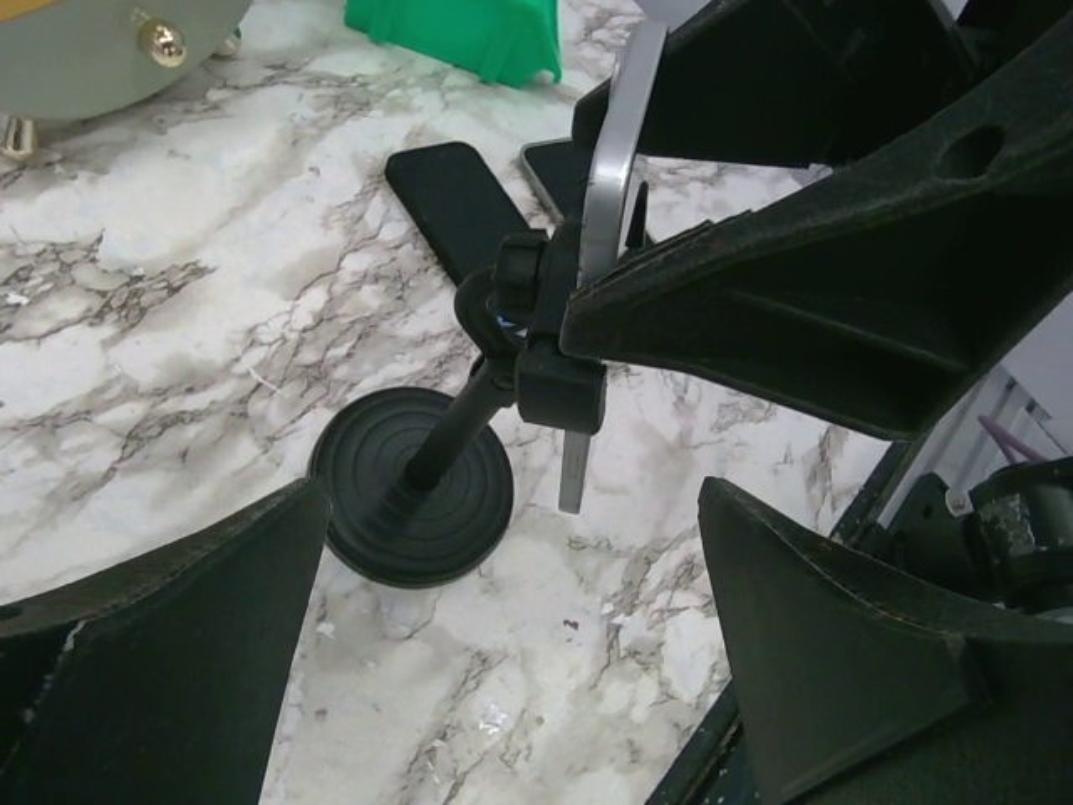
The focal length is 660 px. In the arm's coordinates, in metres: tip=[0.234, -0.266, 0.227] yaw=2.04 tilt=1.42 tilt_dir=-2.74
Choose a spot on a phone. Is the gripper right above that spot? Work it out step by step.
Phone: at (456, 202)
Where the gripper would land: (350, 652)
Offset right in the picture: about 0.026 m
Offset up in the picture: about 0.295 m
Picture right, in the arm's axes = (cos(yaw), sin(yaw)) = (cos(2.04), sin(2.04)) = (-0.452, 0.892)
Picture up, in the arm's axes = (-sin(yaw), cos(yaw)) = (-0.892, -0.452)
Move = offset right * picture right + offset up * picture up = 0.026 * (-0.452, 0.892) + 0.295 * (-0.892, -0.452) = (-0.275, -0.110) m
Target = tip + move = (0.234, -0.266) + (-0.275, -0.110) = (-0.041, -0.376) m
Distance to move = sqrt((-0.275)^2 + (-0.110)^2) = 0.296 m
Lined up (within 0.02 m)? 0.296 >= 0.02, so no
